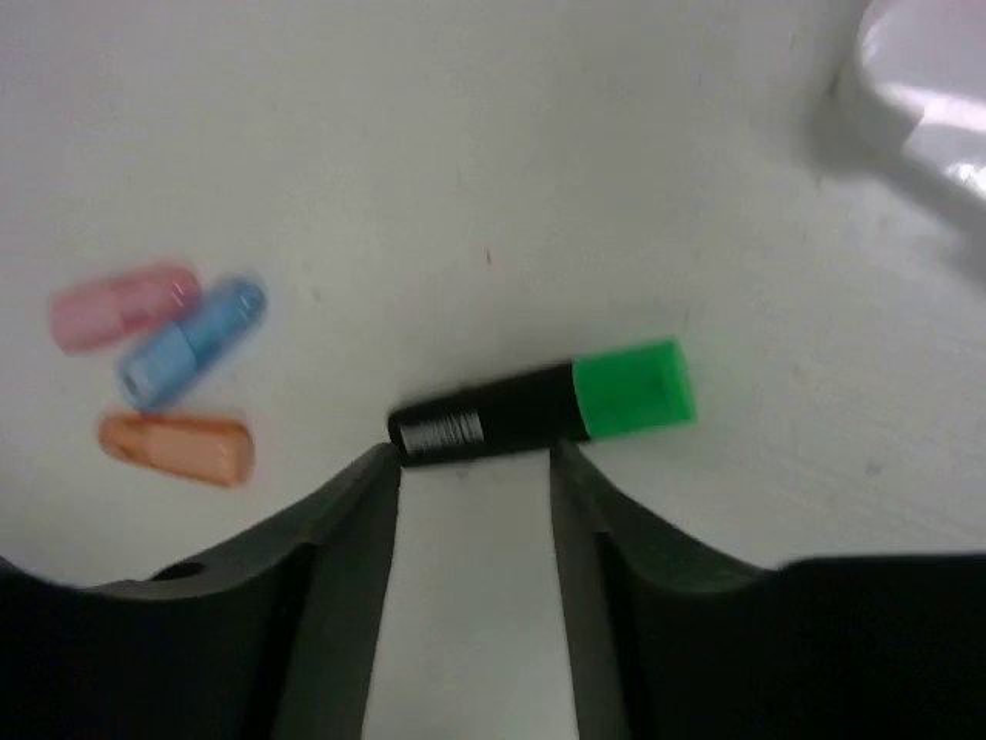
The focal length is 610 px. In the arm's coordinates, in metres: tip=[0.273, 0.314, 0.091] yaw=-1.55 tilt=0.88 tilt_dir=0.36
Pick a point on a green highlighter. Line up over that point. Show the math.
Green highlighter: at (624, 392)
Where the gripper would land: (537, 426)
Gap right in the picture ≈ 0.027 m
Gap up in the picture ≈ 0.011 m
Picture right, in the arm's axes = (cos(yaw), sin(yaw)) = (cos(-1.55), sin(-1.55)) = (0.021, -1.000)
Picture up, in the arm's axes = (-sin(yaw), cos(yaw)) = (1.000, 0.021)
Move = gap right · picture right + gap up · picture up = 0.027 · (0.021, -1.000) + 0.011 · (1.000, 0.021) = (0.012, -0.027) m
Target = tip + move = (0.273, 0.314) + (0.012, -0.027) = (0.285, 0.287) m
Length of the move = √(0.012² + (-0.027)²) = 0.030 m
Lined up already (within 0.02 m)? 0.030 ≥ 0.02, so no
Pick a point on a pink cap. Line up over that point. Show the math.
Pink cap: at (90, 315)
Where the gripper would land: (537, 426)
Gap right in the picture ≈ -0.204 m
Gap up in the picture ≈ 0.041 m
Picture right, in the arm's axes = (cos(yaw), sin(yaw)) = (cos(-1.55), sin(-1.55)) = (0.021, -1.000)
Picture up, in the arm's axes = (-sin(yaw), cos(yaw)) = (1.000, 0.021)
Move = gap right · picture right + gap up · picture up = -0.204 · (0.021, -1.000) + 0.041 · (1.000, 0.021) = (0.037, 0.205) m
Target = tip + move = (0.273, 0.314) + (0.037, 0.205) = (0.310, 0.519) m
Length of the move = √(0.037² + 0.205²) = 0.208 m
Lined up already (within 0.02 m)? 0.208 ≥ 0.02, so no
